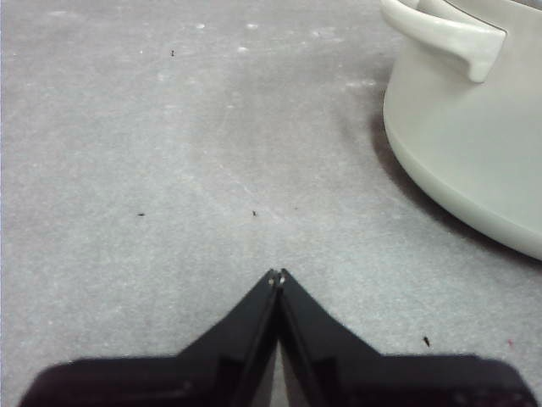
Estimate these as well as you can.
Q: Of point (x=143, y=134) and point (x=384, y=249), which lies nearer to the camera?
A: point (x=384, y=249)
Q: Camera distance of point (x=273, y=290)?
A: around 4.4 inches
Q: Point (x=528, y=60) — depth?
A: around 6.5 inches
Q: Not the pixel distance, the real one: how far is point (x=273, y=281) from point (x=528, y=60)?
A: around 5.8 inches
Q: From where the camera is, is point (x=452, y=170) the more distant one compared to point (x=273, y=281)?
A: yes
